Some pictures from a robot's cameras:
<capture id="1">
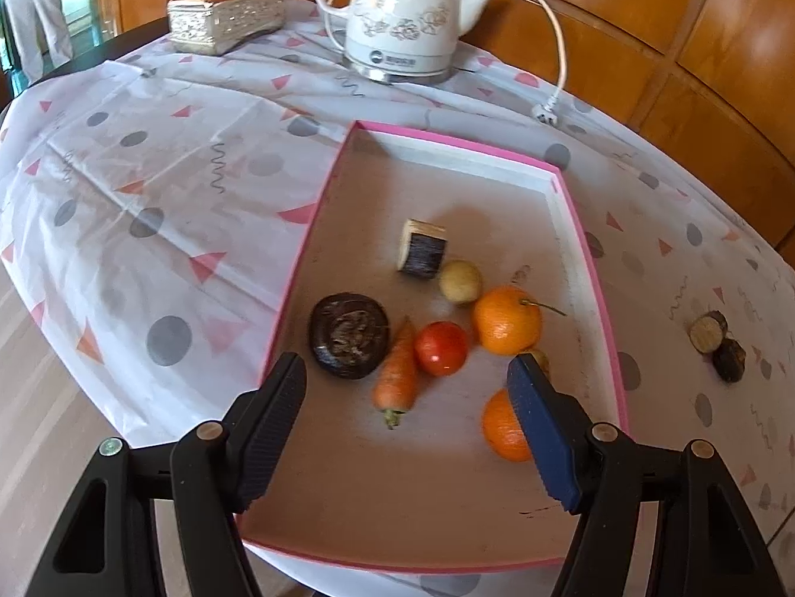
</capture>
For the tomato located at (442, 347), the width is 2.9 cm.
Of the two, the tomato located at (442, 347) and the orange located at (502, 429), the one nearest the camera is the orange.
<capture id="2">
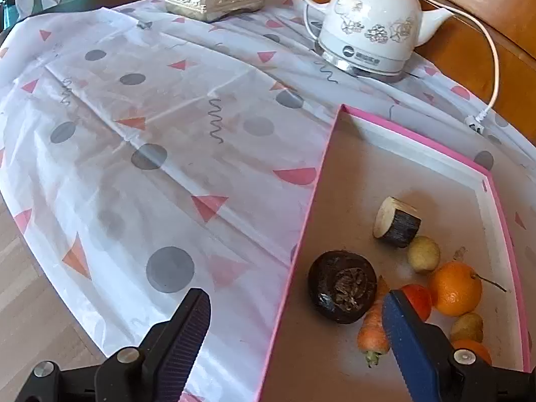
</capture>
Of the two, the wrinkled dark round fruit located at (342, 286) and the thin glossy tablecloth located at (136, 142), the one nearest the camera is the wrinkled dark round fruit.
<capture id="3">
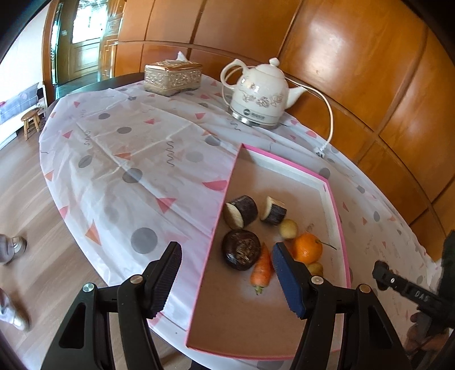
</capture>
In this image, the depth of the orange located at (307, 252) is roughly 18.5 cm.
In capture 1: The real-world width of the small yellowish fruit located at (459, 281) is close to 2.6 cm.
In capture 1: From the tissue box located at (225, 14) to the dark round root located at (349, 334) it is 49.7 cm.
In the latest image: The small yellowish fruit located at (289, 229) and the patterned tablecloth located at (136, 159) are 24.3 cm apart.
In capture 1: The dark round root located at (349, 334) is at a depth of 17.2 cm.
